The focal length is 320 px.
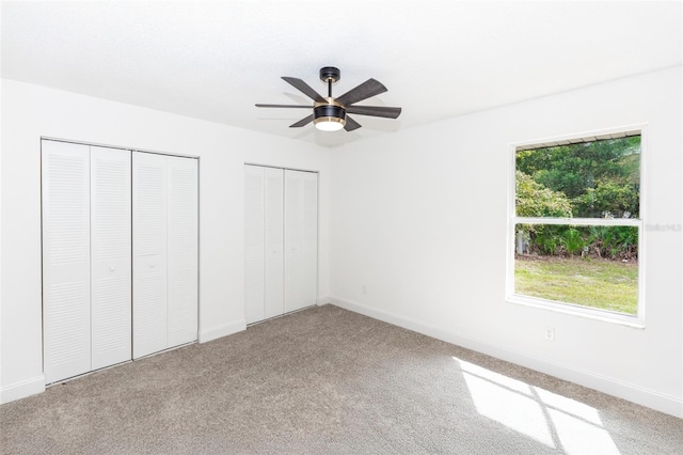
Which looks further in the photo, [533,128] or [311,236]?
[311,236]

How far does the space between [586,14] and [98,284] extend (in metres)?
4.07

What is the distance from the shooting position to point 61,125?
8.82 feet

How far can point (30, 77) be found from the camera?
2.45 meters

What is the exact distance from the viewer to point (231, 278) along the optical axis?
12.6 ft

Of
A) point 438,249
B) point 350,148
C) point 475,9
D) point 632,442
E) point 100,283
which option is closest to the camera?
point 475,9

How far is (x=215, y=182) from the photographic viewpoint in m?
3.65

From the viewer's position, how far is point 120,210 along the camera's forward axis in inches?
119

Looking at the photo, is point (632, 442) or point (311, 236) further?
point (311, 236)

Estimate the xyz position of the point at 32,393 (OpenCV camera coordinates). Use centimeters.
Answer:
(-245, 131, 255)

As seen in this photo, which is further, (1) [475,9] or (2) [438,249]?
(2) [438,249]

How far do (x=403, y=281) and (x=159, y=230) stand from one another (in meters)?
2.83

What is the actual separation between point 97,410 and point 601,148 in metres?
4.46

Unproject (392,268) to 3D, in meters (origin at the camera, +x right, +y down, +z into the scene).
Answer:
(0.66, 0.53, 4.18)

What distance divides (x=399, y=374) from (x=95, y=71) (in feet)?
11.2

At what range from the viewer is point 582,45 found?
2014 millimetres

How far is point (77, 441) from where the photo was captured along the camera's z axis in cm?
204

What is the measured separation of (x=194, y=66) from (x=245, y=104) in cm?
77

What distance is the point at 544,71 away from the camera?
7.78 ft

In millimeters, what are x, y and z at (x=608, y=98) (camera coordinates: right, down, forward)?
(2121, -1020, 2555)

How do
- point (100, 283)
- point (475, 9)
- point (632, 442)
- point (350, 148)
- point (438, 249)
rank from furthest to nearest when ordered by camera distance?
point (350, 148), point (438, 249), point (100, 283), point (632, 442), point (475, 9)

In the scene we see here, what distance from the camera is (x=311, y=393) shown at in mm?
2574

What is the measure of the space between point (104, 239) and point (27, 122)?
42.1 inches
